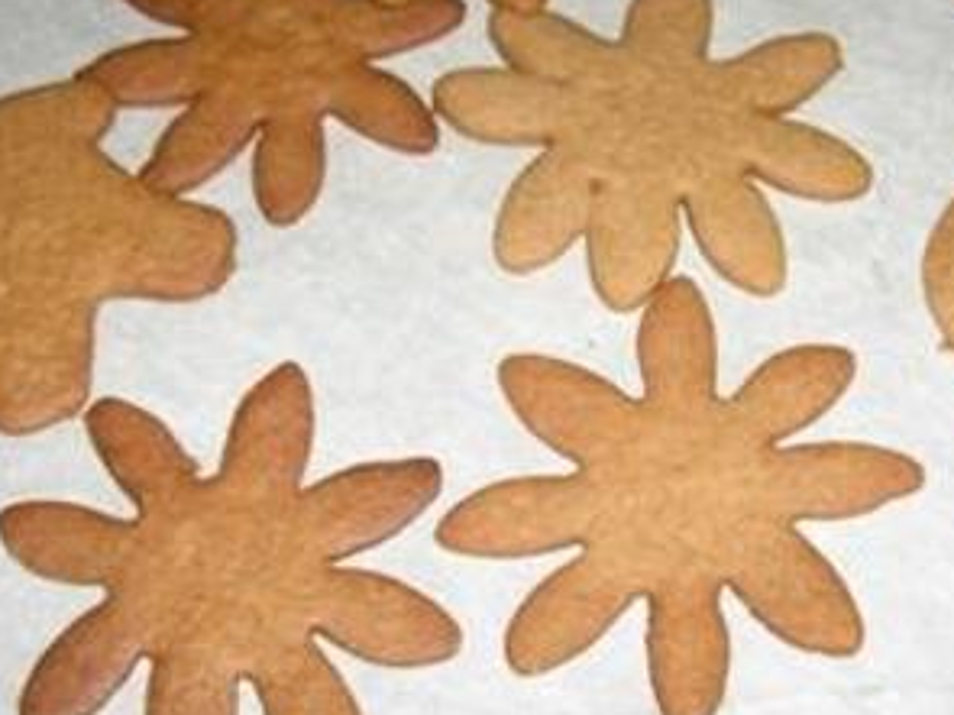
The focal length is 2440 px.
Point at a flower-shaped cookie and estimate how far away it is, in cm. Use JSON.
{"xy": [677, 506], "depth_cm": 42.8}
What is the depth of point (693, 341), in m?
0.447
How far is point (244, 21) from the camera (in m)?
0.488
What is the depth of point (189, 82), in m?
0.481
